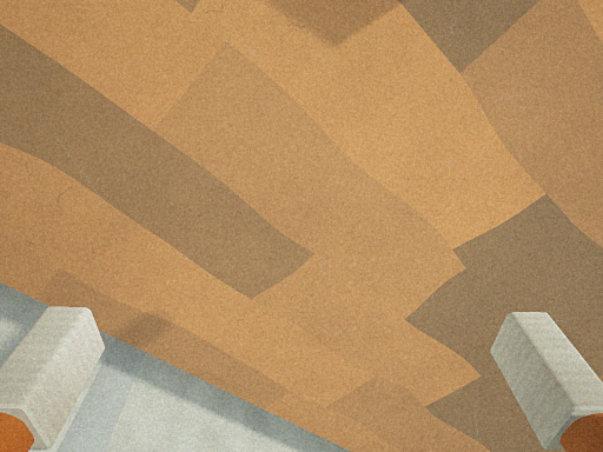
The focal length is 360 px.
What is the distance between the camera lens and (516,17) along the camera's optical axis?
140 millimetres

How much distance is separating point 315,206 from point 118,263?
11.2cm

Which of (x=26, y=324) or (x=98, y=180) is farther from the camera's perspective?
(x=26, y=324)

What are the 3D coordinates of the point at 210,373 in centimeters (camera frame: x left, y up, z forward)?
(6.3, -10.2, 25.1)

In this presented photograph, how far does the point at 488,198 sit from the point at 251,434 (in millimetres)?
497

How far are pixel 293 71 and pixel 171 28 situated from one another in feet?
0.162

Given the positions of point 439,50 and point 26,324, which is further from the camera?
point 26,324

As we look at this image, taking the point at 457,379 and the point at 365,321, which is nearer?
the point at 365,321

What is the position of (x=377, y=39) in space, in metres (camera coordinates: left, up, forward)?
(-0.030, 0.073, 0.143)

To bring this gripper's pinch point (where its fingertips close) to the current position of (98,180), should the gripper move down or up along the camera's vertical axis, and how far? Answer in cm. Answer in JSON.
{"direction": "up", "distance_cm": 4.8}

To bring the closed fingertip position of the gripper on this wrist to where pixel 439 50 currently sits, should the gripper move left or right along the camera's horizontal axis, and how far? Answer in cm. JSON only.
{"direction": "right", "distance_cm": 5.5}

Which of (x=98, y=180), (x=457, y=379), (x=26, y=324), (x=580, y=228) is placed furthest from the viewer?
(x=26, y=324)

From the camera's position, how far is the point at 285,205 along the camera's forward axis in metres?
0.182

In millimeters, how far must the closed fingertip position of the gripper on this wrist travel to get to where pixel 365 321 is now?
146

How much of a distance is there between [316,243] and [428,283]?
0.072 meters

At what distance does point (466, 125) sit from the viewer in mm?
162

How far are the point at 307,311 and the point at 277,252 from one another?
0.157 ft

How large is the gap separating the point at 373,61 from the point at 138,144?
0.355 feet

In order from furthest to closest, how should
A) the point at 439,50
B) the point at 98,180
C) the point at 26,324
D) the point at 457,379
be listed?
the point at 26,324 > the point at 457,379 > the point at 98,180 > the point at 439,50

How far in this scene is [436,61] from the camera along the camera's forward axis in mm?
148

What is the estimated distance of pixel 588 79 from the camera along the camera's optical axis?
0.153 m

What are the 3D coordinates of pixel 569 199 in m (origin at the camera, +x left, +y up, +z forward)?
(-0.135, 0.013, 0.184)

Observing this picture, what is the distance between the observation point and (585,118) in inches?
6.36

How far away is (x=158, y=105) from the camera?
0.508 feet

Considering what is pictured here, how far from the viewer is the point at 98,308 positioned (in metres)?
0.217

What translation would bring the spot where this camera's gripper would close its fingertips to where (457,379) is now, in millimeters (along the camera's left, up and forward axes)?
(-112, -84, 170)

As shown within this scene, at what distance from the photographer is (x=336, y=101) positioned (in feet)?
0.510
